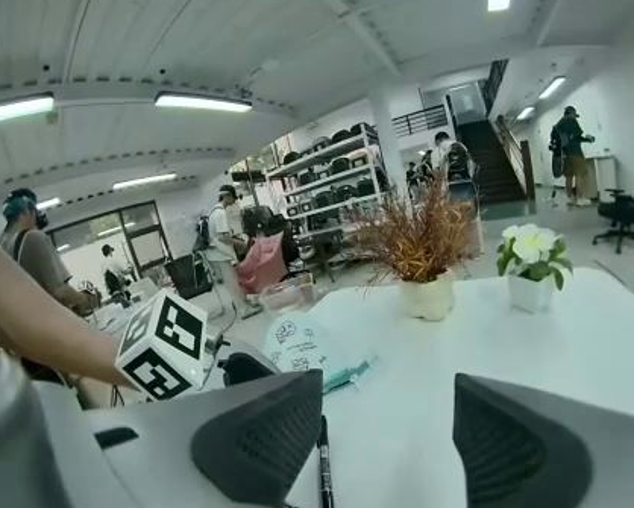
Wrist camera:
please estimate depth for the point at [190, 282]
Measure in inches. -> 129.4 in
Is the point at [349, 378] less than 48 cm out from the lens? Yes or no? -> Yes
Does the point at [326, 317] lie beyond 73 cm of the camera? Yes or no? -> No
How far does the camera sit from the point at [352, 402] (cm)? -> 27.0 cm
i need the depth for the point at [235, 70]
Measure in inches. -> 93.9 in
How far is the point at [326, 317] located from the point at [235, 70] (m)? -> 3.122 m
